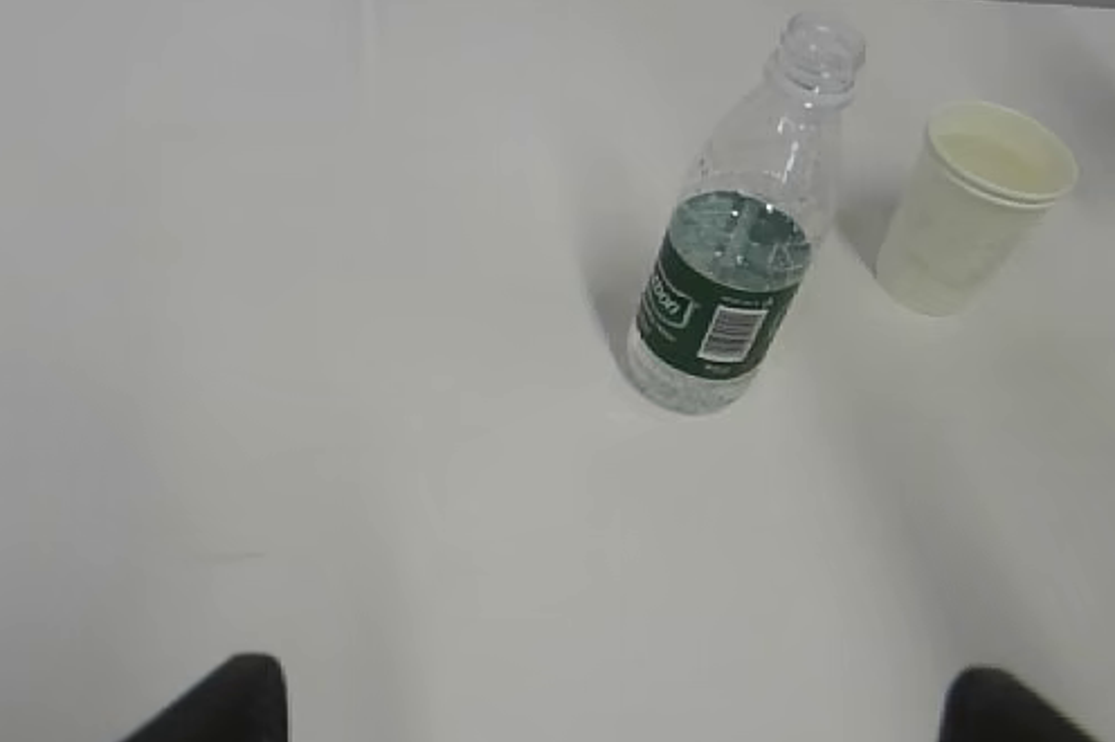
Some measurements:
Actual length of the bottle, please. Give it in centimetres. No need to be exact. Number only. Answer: 17
